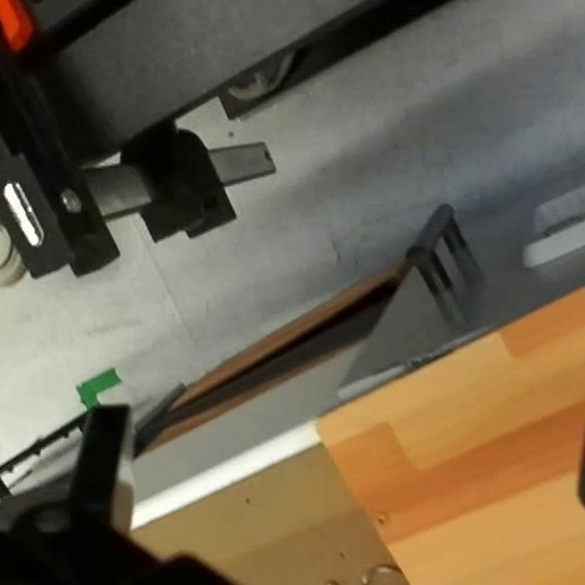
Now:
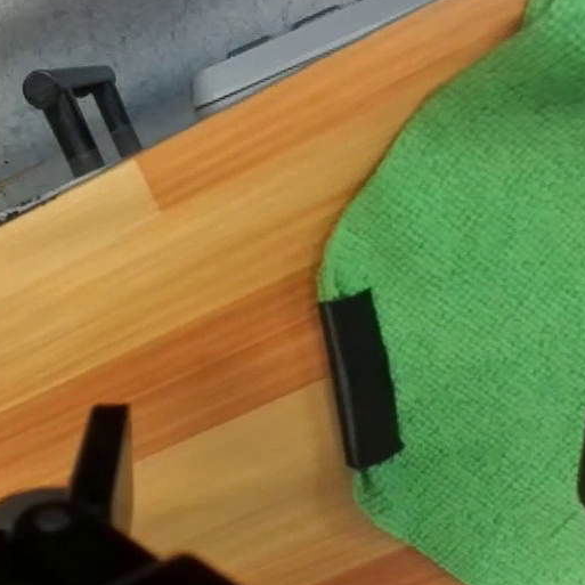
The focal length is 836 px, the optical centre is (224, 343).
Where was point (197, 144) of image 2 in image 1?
[538, 320]
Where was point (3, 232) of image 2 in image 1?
[422, 370]
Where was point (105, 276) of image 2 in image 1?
[483, 393]
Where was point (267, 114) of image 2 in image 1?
[580, 303]
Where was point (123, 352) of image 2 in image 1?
[494, 436]
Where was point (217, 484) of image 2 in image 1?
[554, 516]
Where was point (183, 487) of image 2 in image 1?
[532, 517]
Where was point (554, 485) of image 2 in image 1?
out of view
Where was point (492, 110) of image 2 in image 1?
out of view
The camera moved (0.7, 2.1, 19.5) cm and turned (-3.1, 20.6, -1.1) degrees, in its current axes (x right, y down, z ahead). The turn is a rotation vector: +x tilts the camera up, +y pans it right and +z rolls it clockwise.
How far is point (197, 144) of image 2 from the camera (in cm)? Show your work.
In image 1: (538, 320)
Lens distortion: small
Without the rotation = (538, 320) rotated by (3.1, -20.6, 1.1) degrees = (225, 280)
Shift in y = 280 - 144 = 136 px
Pixels from centre = 280 - 343 = -63 px
Depth = (focal length * move down - pixels from centre * move ahead) / shift = (836 * 2.1 - (-63) * 19.5) / 136 = (1755.6 - (-1228.5)) / 136 = 2984.1 / 136 = 21.9 cm
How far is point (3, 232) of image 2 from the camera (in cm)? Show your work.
In image 1: (422, 370)
Lens distortion: small
Without the rotation = (422, 370) rotated by (3.1, -20.6, 1.1) degrees = (117, 325)
Shift in x = 117 - 3 = 114 px
Pixels from centre = 117 - 224 = -107 px
Depth = (focal length * move right - pixels from centre * move ahead) / shift = (836 * 0.7 - (-107) * 19.5) / 114 = (585.2 - (-2086.5)) / 114 = 2671.7 / 114 = 23.4 cm
